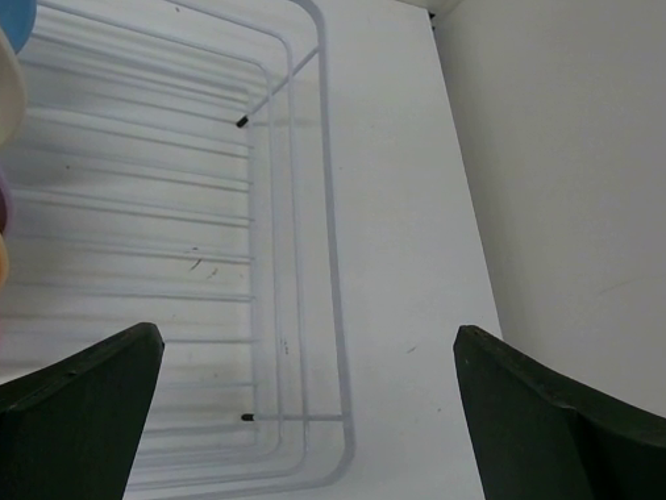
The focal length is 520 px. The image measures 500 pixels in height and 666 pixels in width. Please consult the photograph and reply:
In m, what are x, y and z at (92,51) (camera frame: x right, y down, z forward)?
(-0.177, -0.146, 0.380)

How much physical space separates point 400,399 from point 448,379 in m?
0.06

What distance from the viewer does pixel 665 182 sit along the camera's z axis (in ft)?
1.33

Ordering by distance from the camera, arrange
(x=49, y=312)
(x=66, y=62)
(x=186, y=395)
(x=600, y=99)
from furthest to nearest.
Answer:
(x=600, y=99) > (x=66, y=62) > (x=186, y=395) > (x=49, y=312)

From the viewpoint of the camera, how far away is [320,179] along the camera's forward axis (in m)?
0.45

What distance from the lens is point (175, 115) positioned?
403mm

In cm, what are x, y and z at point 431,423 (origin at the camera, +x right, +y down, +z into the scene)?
(8.3, 14.7, 43.5)

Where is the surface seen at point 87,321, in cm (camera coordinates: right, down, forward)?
(-15.9, 4.6, 32.9)

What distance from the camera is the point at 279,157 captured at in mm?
439

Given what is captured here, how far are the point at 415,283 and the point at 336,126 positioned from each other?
16.0 cm

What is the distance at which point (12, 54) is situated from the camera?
223mm

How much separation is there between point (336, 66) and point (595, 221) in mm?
276

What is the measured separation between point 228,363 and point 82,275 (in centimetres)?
11.5

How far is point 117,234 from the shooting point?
1.164 feet

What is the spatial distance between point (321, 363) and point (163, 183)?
18.1 cm

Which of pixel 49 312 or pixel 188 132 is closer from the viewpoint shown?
pixel 49 312

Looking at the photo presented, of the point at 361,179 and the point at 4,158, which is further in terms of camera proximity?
the point at 361,179

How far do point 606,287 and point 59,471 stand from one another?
45.2 centimetres

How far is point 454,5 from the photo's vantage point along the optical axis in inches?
23.51

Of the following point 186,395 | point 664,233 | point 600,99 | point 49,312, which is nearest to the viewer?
point 49,312

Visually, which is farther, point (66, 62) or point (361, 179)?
point (361, 179)

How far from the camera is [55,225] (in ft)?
1.10

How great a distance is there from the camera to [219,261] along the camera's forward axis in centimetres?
38.6
